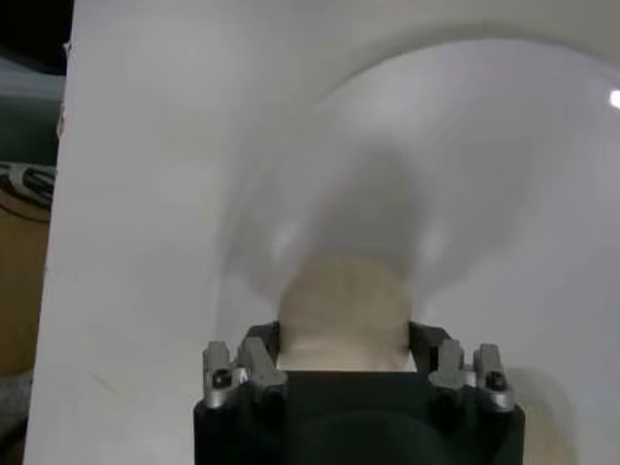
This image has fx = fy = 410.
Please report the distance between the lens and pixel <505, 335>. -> That's 25.6 centimeters.
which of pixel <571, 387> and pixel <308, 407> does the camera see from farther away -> Pixel <571, 387> is farther.
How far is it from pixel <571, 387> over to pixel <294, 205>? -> About 21.0 centimeters apart.
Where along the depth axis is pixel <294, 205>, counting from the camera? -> 25.2 centimeters.
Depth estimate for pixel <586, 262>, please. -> About 25.3 centimeters from the camera.
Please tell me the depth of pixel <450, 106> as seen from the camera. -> It's 25.0 centimeters away.
